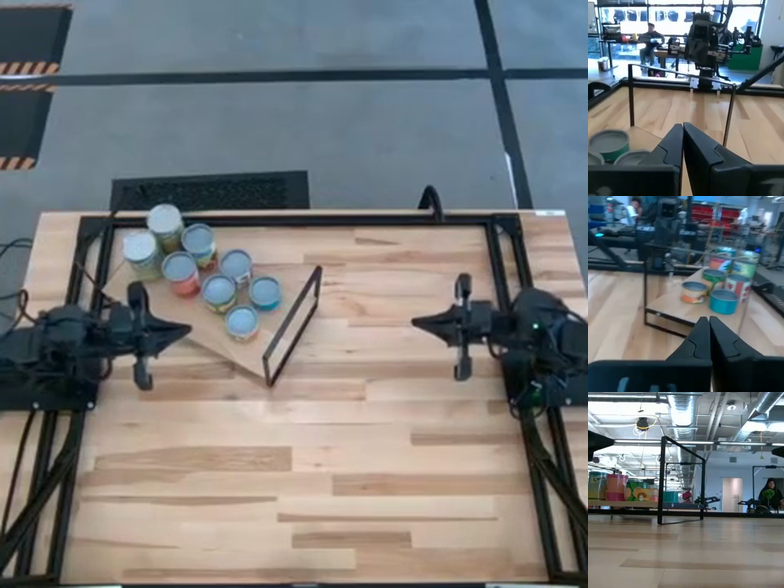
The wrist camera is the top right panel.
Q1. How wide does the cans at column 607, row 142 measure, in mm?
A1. around 61 millimetres

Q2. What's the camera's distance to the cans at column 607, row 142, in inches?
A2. around 11.1 inches

